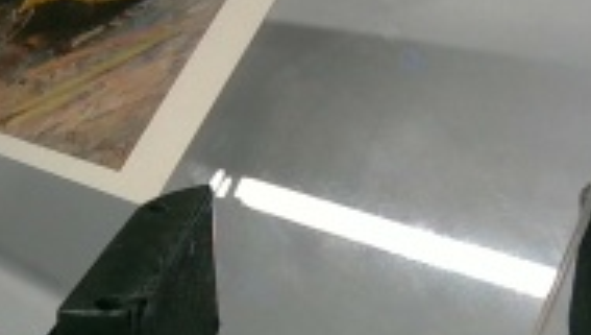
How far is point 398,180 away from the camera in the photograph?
19.9 cm

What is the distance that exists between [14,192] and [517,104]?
0.597ft

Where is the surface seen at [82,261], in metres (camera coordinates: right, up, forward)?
(-0.068, -0.031, 0.223)

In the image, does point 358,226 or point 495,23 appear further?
point 495,23

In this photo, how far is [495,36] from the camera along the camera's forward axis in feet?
0.733

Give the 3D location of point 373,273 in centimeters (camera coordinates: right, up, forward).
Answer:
(2.1, -2.9, 18.2)

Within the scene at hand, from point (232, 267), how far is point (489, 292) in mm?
74

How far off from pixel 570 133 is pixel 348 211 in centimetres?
6.8

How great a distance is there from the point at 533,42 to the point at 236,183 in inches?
4.16

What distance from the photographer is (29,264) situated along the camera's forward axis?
231 millimetres

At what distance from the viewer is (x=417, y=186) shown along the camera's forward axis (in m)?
0.195

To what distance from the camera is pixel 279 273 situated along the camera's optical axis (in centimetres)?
19.2

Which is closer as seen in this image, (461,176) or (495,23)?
(461,176)

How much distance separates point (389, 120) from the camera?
0.704 ft

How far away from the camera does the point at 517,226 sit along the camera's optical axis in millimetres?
177

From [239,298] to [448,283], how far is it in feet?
0.193

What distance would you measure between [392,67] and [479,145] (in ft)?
0.152

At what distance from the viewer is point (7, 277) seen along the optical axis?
23.0 cm

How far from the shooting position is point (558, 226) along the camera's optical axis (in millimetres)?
174

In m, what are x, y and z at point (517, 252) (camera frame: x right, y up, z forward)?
(0.058, -0.022, 0.173)
